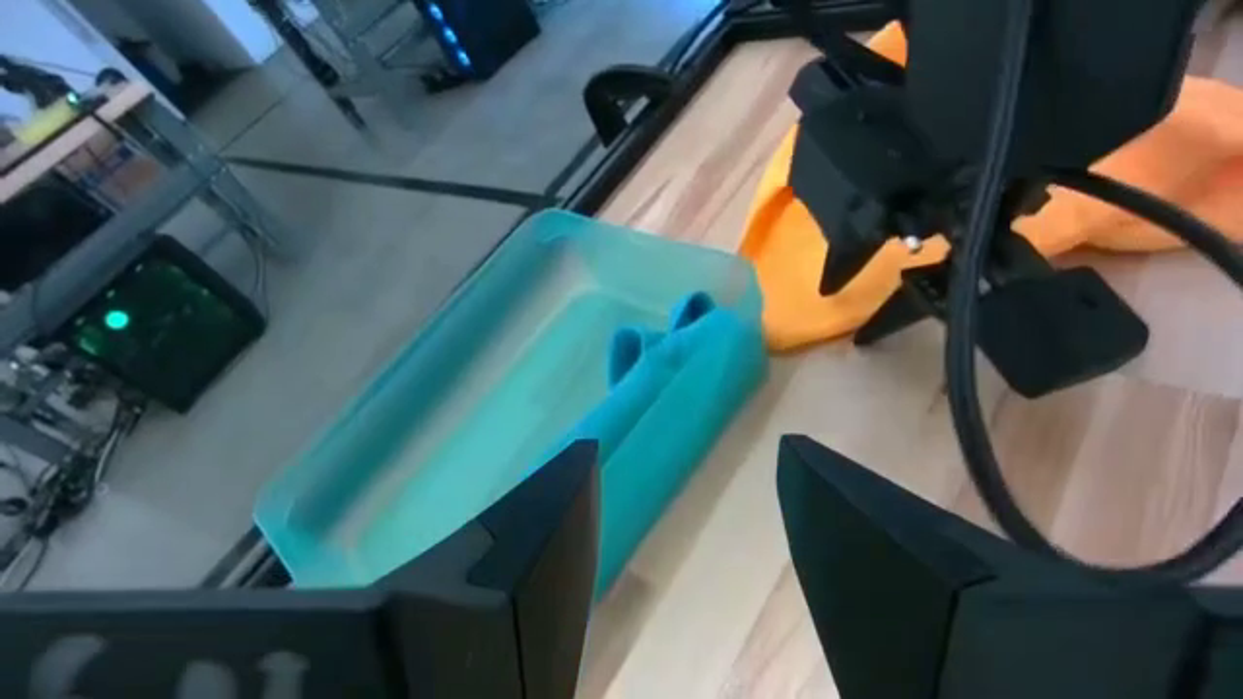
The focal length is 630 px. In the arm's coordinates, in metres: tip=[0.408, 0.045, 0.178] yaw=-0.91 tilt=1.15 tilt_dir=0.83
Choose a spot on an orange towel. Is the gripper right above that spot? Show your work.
Orange towel: pixel (1179, 162)
Going straight down, the gripper lands: below the picture
Error right in the picture: about 0.210 m
Error up in the picture: about 0.202 m
Picture right, in the arm's axes = (cos(yaw), sin(yaw)) = (cos(-0.91), sin(-0.91)) = (0.614, -0.790)
Picture up, in the arm's axes = (-sin(yaw), cos(yaw)) = (0.790, 0.614)
Move = error right * picture right + error up * picture up = 0.210 * (0.614, -0.790) + 0.202 * (0.790, 0.614) = (0.289, -0.042) m
Goal = tip + move = (0.408, 0.045) + (0.289, -0.042) = (0.697, 0.003) m
Distance to move = sqrt(0.289^2 + (-0.042)^2) = 0.292 m
Lined up (within 0.02 m)? 0.292 >= 0.02, so no
